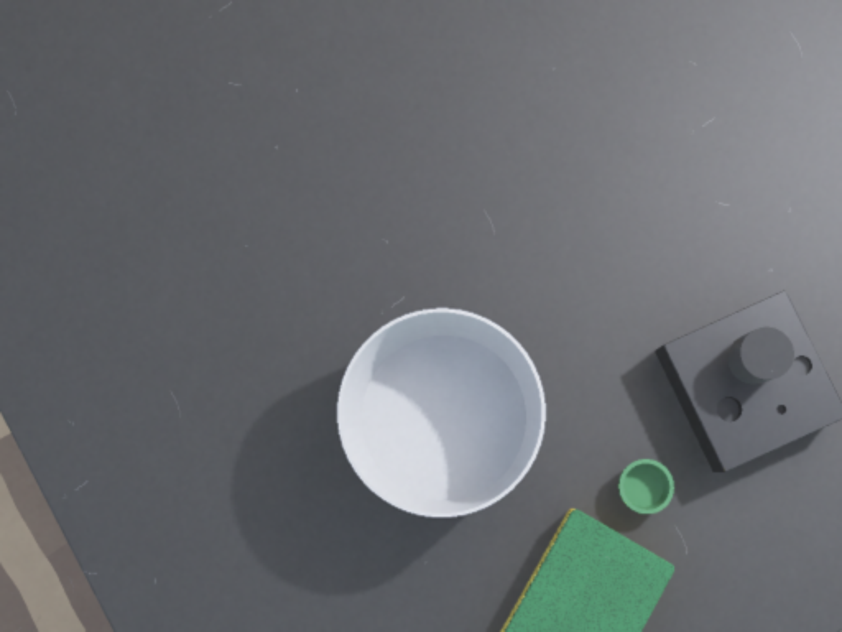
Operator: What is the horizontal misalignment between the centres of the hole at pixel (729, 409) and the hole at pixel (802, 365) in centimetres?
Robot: 5.0 cm.
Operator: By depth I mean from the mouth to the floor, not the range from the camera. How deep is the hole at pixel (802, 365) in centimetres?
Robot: 0.5 cm.
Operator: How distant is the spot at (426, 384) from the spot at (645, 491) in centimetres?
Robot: 14.8 cm.
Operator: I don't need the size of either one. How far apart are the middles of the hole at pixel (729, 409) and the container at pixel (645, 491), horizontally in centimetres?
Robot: 6.5 cm.
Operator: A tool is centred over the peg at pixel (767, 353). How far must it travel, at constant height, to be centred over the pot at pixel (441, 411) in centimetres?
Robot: 18.6 cm.
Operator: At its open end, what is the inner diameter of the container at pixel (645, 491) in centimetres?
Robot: 2.7 cm.
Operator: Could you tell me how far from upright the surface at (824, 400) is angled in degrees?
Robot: 90 degrees.
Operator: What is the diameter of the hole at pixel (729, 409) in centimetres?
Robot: 1.5 cm.
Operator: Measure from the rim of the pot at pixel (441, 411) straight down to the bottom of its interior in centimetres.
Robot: 6.4 cm.
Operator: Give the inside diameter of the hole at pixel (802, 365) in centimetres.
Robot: 1.2 cm.
